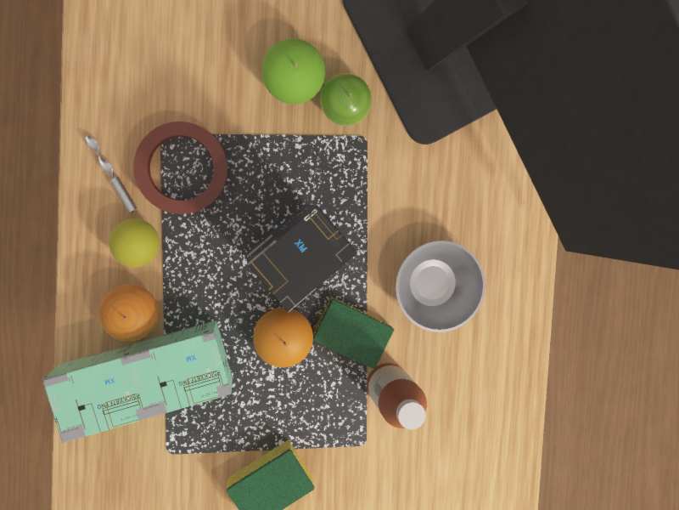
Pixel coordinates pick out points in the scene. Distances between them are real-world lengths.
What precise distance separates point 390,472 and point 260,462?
17.0 centimetres

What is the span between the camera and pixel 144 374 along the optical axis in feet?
2.654

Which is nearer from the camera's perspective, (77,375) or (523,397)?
(77,375)

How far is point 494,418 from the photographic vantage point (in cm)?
94.9

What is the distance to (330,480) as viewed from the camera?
92.8 cm

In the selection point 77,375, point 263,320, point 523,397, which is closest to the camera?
point 77,375

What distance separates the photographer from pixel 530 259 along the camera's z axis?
0.939 m

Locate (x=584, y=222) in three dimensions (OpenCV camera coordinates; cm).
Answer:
(25.4, -3.4, 75.3)

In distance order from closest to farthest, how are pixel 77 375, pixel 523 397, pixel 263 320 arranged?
1. pixel 77 375
2. pixel 263 320
3. pixel 523 397

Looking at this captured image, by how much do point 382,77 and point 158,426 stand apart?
0.509m

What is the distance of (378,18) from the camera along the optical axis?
88.0 cm

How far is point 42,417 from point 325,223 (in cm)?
119.1

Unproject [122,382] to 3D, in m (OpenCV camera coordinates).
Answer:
(-0.241, 0.142, 0.806)

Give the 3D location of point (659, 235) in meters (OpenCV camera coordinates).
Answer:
(0.275, -0.016, 0.624)

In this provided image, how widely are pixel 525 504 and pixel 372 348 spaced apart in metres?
0.308

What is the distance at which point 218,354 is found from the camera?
818 mm

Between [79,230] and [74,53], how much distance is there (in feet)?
0.678

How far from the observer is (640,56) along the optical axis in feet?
1.704

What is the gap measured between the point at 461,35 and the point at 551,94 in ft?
0.388

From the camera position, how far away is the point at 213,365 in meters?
0.818

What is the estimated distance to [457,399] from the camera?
37.05 inches

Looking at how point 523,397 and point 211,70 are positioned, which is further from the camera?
point 523,397
